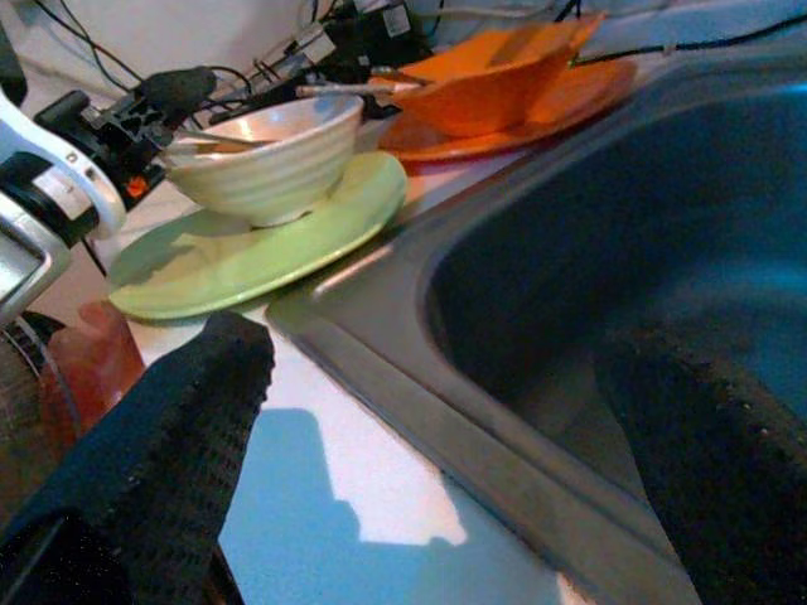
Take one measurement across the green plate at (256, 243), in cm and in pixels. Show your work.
Real span ≈ 21.4 cm
Edges: (110, 295), (405, 191)
Apparent span = sqrt((405 - 110)^2 + (295 - 191)^2) = 313 px
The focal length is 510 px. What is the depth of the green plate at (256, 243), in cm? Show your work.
Depth = focal length * real span / apparent span = 510 * 21.4 / 313 = 34.9 cm
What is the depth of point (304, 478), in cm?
18.2
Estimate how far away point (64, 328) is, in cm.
60.8
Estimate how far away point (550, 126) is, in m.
0.40
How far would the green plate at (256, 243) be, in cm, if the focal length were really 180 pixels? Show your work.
Depth = focal length * real span / apparent span = 180 * 21.4 / 313 = 12.3 cm
